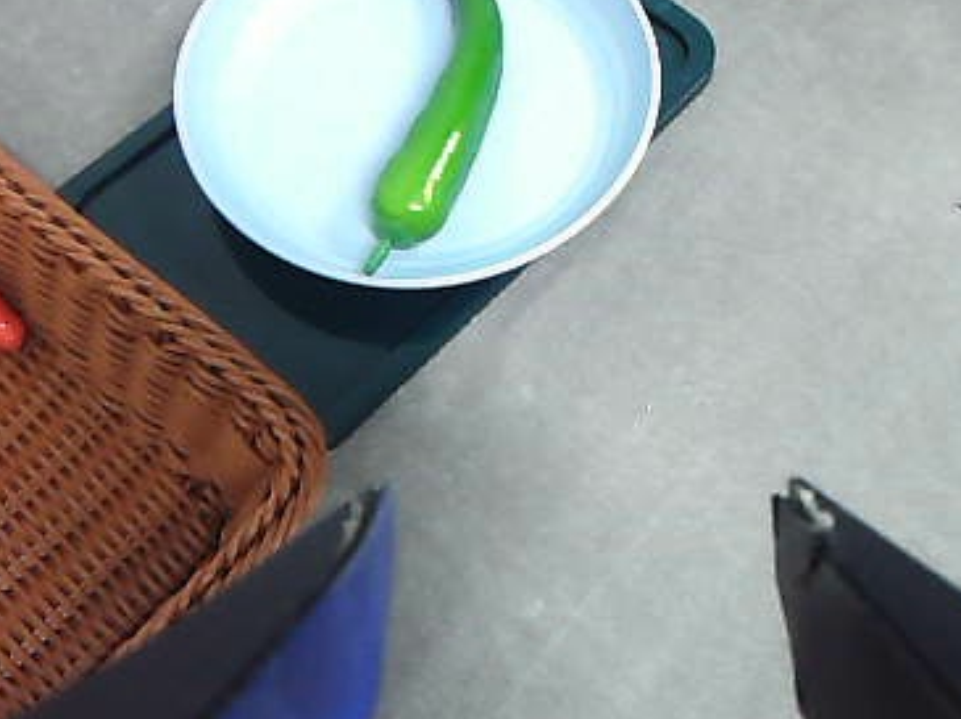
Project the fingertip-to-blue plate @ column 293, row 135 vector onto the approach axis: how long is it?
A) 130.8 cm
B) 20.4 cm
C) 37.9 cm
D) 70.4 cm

C

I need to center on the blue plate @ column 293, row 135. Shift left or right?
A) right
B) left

B

